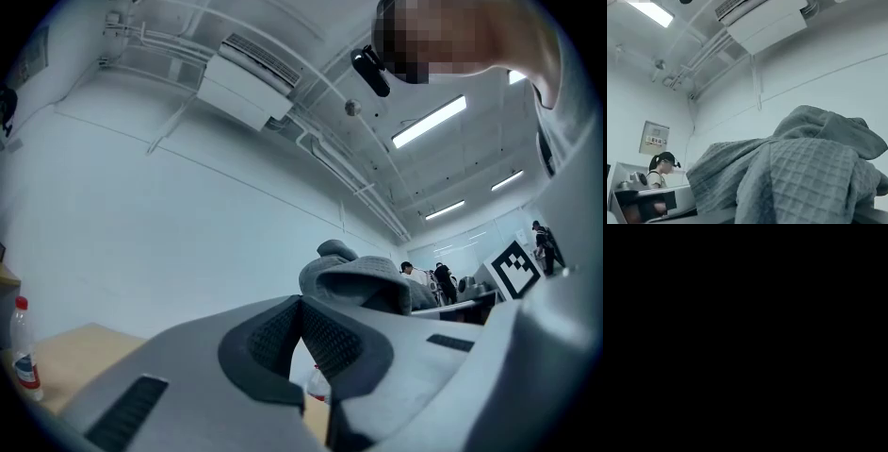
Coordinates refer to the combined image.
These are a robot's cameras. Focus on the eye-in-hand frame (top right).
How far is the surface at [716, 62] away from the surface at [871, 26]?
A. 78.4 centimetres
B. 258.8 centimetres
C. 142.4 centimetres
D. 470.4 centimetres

B.

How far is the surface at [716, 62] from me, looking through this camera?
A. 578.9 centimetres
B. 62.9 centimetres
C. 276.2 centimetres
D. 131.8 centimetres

C.

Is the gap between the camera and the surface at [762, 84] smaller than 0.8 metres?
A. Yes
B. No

B.

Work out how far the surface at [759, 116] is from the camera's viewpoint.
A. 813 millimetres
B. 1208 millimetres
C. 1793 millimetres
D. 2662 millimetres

C.

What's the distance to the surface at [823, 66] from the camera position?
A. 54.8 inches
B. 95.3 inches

A.

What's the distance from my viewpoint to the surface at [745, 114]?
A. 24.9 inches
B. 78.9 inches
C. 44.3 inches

B.

